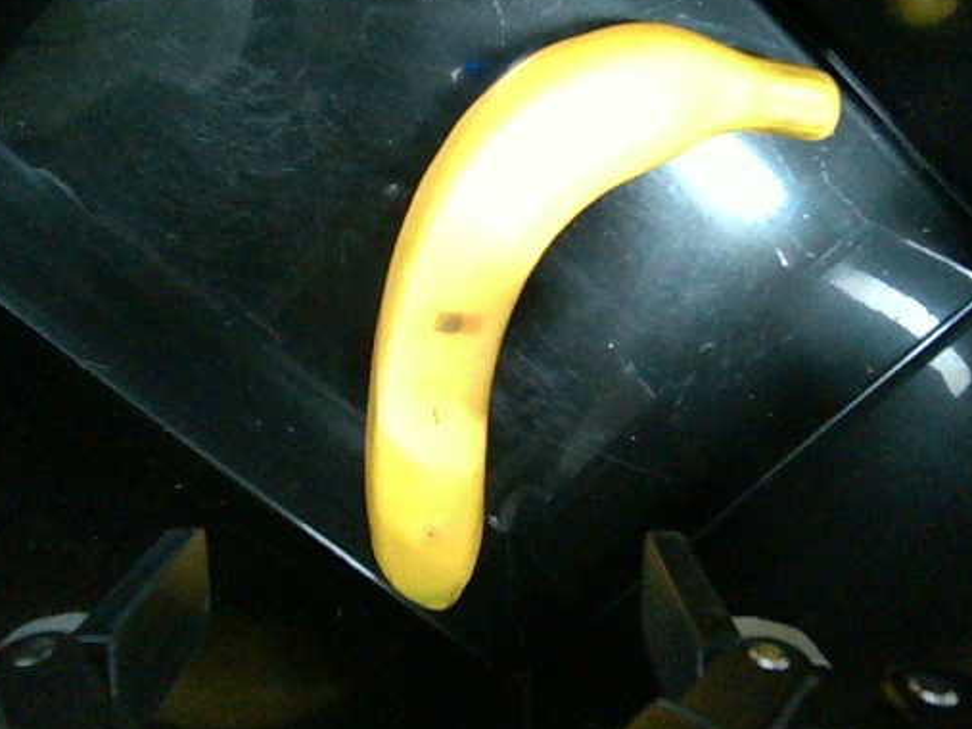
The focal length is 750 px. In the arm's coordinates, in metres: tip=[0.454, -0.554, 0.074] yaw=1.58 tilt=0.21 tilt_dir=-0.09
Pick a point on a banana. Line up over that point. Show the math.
Banana: pixel (486, 352)
Where the gripper would land: (436, 489)
Gap right in the image ~ 0.013 m
Gap up in the image ~ 0.039 m
Image right, in the arm's axes = (cos(yaw), sin(yaw)) = (cos(1.58), sin(1.58)) = (-0.009, 1.000)
Image up, in the arm's axes = (-sin(yaw), cos(yaw)) = (-1.000, -0.009)
Move = gap right * image right + gap up * image up = 0.013 * (-0.009, 1.000) + 0.039 * (-1.000, -0.009) = (-0.039, 0.013) m
New position = tip + move = (0.454, -0.554) + (-0.039, 0.013) = (0.415, -0.541) m
Length of the move = sqrt((-0.039)**2 + 0.013**2) = 0.041 m
Lined up already (within 0.02 m)? 0.041 >= 0.02, so no
